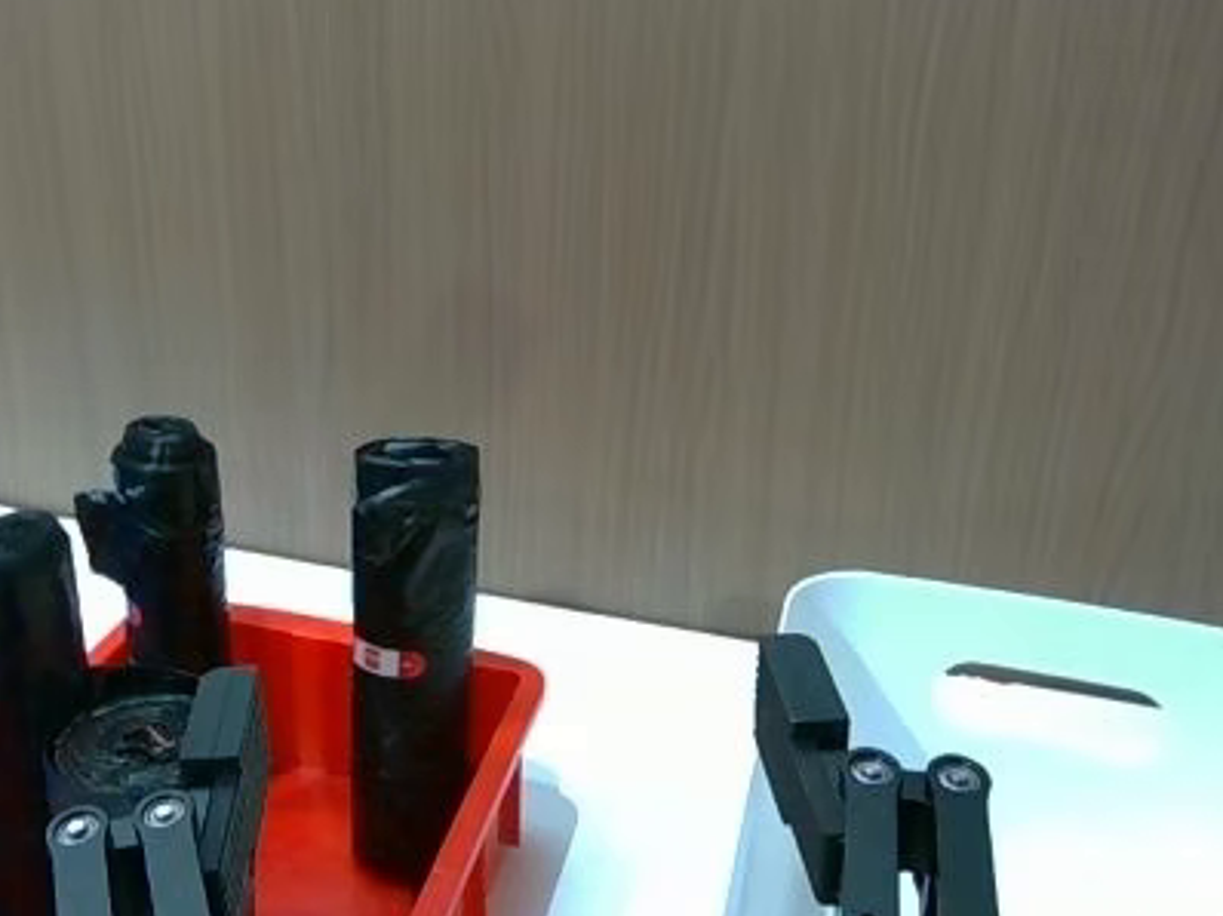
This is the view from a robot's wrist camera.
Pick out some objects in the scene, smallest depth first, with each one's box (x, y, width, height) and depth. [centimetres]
black plastic bag roll: [353, 440, 126, 445]; 41.8 cm
black plastic bag roll: [74, 415, 153, 261]; 44.6 cm

